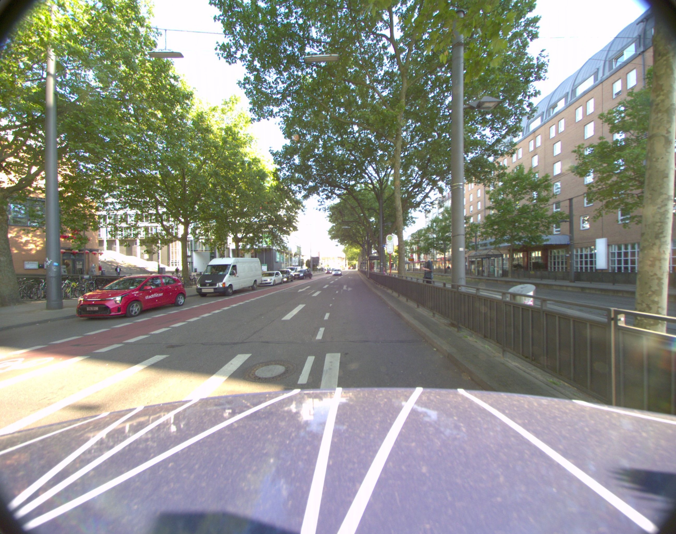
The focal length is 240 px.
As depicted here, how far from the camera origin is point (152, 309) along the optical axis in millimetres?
9254

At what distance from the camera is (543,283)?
1755 centimetres

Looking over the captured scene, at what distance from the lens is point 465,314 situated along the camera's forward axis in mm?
4536

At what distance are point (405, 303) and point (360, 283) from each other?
1403 centimetres

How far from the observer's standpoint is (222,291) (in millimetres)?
14084

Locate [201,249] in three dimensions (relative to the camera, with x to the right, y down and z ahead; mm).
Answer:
(-37946, -5431, 65271)

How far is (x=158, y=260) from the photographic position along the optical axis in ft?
202

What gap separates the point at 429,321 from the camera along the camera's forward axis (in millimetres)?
6477

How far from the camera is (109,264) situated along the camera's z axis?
4720 cm

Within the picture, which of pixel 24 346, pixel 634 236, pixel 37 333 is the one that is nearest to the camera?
pixel 24 346

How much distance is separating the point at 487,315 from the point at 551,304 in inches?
365

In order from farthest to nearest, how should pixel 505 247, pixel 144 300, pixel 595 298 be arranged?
pixel 505 247 → pixel 595 298 → pixel 144 300

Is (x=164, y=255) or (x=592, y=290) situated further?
(x=164, y=255)

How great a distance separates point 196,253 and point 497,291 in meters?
71.9

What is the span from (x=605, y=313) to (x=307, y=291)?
1508cm

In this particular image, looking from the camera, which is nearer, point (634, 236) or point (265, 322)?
point (265, 322)

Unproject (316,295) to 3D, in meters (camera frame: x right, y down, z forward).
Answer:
(-1.44, 1.58, 14.77)

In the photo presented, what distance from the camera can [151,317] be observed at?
29.0 feet

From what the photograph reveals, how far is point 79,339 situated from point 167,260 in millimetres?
66895

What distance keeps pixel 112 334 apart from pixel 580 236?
43.9 m

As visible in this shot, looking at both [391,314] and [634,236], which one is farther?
[634,236]

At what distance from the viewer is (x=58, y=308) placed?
9317 mm

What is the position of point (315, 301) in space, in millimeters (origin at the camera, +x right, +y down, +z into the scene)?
(-1208, 1595, 11953)
